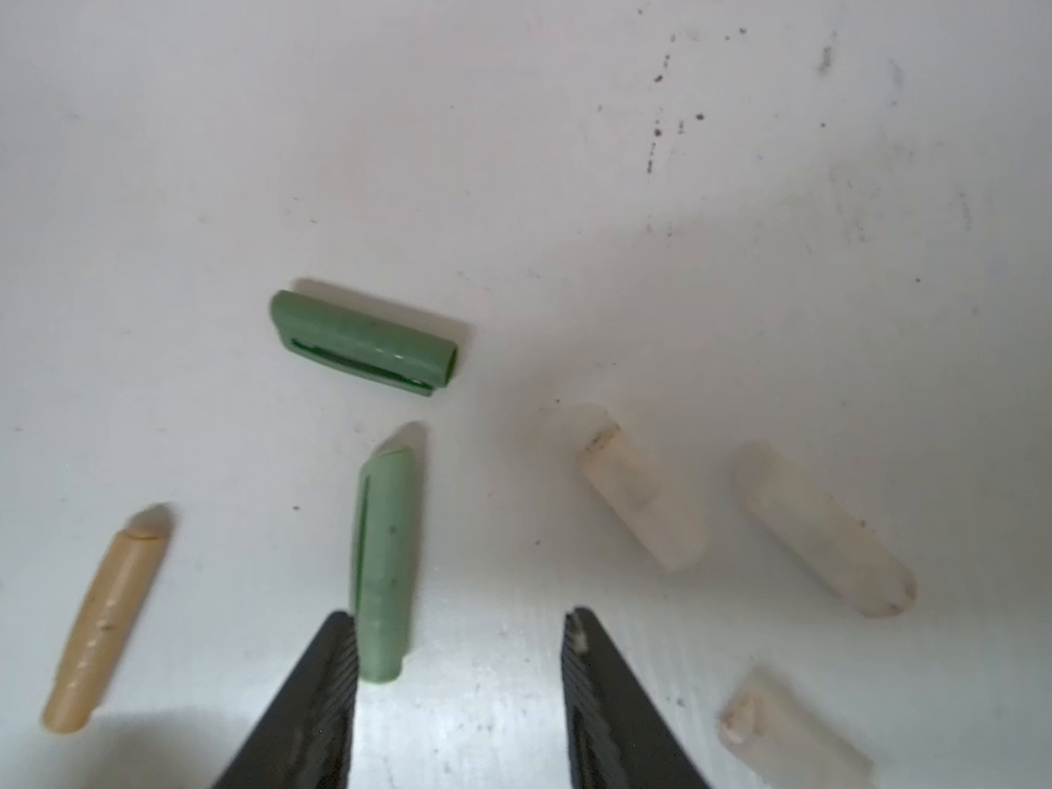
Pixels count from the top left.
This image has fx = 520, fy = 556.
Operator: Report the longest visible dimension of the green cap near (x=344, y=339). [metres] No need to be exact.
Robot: 0.06
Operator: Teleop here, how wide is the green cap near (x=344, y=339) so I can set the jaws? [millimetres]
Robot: 18
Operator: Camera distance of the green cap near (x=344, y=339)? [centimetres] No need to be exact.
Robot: 15
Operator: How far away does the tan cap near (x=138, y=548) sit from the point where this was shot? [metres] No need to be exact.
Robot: 0.15
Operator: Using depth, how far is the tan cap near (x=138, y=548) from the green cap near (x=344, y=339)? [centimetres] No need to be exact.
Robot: 8
